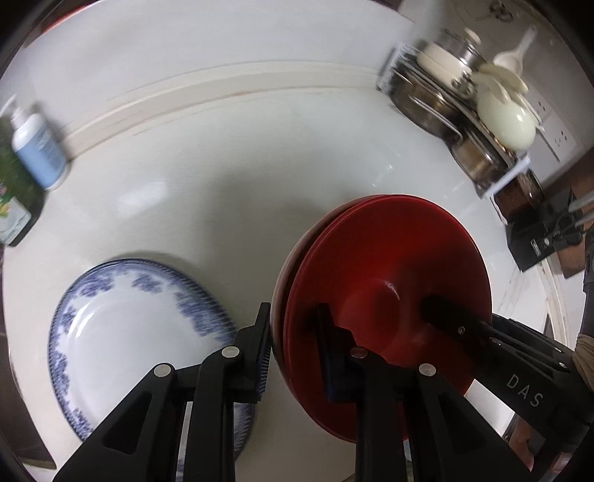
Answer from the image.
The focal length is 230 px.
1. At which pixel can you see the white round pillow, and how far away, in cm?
I'd need a view that shows the white round pillow, and this one doesn't.
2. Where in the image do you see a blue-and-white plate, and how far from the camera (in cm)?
column 141, row 334, 16.9 centimetres
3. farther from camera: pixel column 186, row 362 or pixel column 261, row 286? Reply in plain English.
Between pixel column 186, row 362 and pixel column 261, row 286, the object deeper in the scene is pixel column 261, row 286.
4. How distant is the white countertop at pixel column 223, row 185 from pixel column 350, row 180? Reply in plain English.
The distance from pixel column 350, row 180 to the white countertop at pixel column 223, row 185 is 16.8 centimetres.
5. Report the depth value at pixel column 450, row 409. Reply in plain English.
Pixel column 450, row 409 is at a depth of 4.5 centimetres.
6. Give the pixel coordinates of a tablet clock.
I can't answer that: there isn't a tablet clock in the photo.
